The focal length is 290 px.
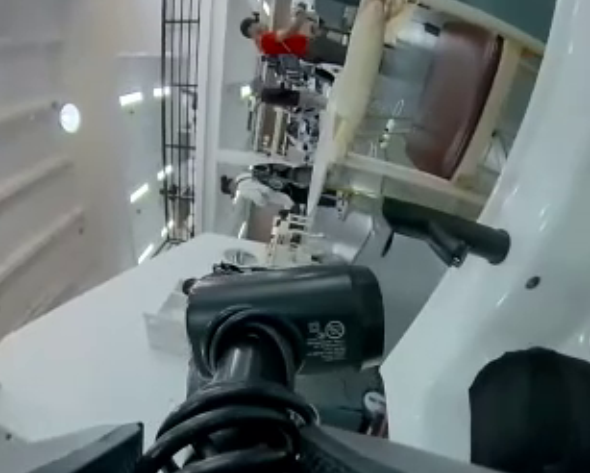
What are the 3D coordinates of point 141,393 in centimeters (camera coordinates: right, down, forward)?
(-139.7, 145.4, 218.5)

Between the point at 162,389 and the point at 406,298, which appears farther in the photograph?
the point at 162,389

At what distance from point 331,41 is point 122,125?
4.640m

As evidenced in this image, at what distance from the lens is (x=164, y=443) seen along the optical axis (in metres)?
0.079

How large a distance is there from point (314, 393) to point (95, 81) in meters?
6.487

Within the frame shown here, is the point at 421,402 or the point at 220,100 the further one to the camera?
the point at 220,100

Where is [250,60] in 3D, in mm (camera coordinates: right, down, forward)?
(-676, -3274, 5112)

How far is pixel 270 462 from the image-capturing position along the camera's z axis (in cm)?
8.4

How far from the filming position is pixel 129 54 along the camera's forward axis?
15.959ft

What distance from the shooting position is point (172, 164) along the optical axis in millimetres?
6138

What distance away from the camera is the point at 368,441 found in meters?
0.083

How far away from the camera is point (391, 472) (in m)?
0.064

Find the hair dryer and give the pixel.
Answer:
(287,318)

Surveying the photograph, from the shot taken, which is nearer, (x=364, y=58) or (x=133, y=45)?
(x=364, y=58)

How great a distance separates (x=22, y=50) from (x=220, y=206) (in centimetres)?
492.9

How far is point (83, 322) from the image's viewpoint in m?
2.731

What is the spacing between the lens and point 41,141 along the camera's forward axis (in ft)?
13.768

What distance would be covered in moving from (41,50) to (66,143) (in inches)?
74.95
